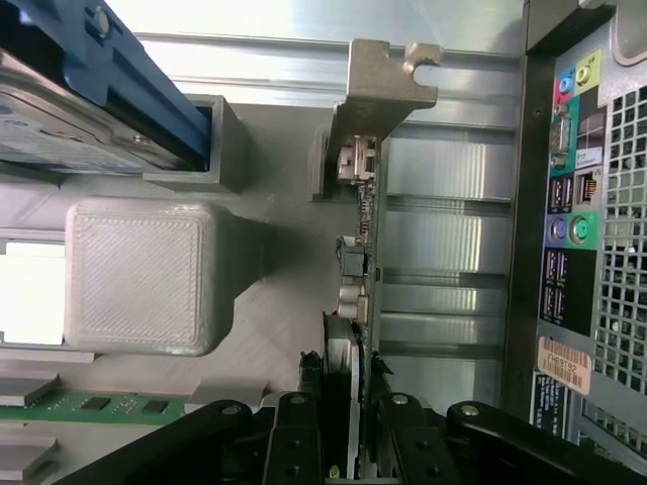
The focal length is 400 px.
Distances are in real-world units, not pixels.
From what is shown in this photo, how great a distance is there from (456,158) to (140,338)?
0.630 ft

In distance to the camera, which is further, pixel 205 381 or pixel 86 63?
pixel 205 381

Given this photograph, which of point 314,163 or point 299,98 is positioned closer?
point 314,163

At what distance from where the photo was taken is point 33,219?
0.20 meters

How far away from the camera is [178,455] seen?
0.08 m

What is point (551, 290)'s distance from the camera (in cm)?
19.4

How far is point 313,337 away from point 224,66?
15.4 centimetres

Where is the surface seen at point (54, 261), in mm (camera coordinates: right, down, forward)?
(-131, 7, 193)

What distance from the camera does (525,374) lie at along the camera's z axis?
0.20m

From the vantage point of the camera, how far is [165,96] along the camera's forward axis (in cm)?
12.4

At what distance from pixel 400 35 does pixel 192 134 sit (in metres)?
0.13

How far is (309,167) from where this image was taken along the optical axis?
0.683 feet

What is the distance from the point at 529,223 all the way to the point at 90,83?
195 millimetres

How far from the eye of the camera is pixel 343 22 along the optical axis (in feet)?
0.70

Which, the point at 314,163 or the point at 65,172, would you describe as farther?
the point at 65,172

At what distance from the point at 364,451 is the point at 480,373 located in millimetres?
122

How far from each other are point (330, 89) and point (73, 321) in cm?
18.2

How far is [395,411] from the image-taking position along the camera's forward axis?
100 millimetres

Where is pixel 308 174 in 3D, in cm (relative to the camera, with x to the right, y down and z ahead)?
(-0.7, -3.8, 20.9)

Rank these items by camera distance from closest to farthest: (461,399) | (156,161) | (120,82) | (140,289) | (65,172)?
(140,289)
(120,82)
(156,161)
(65,172)
(461,399)

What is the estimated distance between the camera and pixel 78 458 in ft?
0.69

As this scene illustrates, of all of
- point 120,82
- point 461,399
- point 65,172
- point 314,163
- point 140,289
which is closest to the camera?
point 140,289

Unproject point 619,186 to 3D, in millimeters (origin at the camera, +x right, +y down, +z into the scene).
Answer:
(116, -24, 154)
